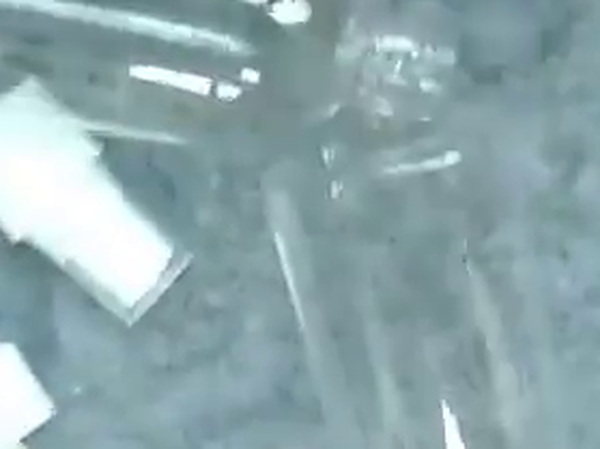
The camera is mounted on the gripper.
What depth would a depth sensor at the camera report for the point at (x=325, y=323)?

19.1 cm

Please report the distance between the lens and the point at (x=431, y=99).

18.0 cm

Now find how far the point at (x=97, y=56) is from the point at (x=431, y=99).

6.0 cm

distance camera the point at (x=474, y=190)

18.4 cm

How far away from the viewer does the point at (x=97, y=56) sit?

17.9 cm

distance camera the point at (x=173, y=334)

19.2 cm

